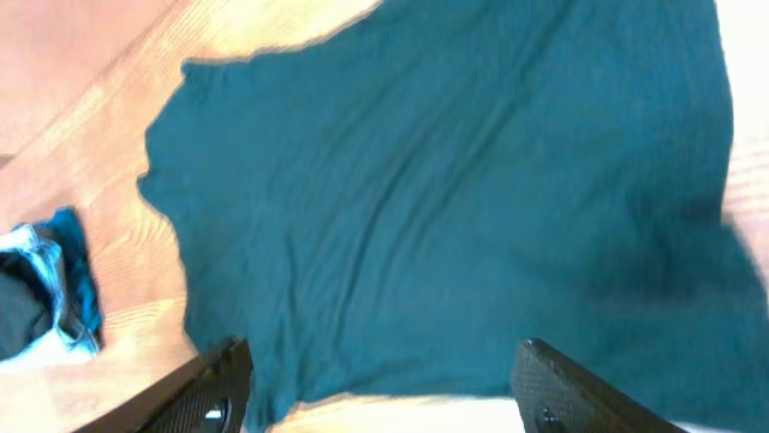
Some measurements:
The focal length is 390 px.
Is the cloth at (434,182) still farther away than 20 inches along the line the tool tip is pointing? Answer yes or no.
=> no
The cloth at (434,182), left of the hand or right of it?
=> right
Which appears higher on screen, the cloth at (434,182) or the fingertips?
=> the cloth at (434,182)
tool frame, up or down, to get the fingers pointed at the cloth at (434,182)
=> down
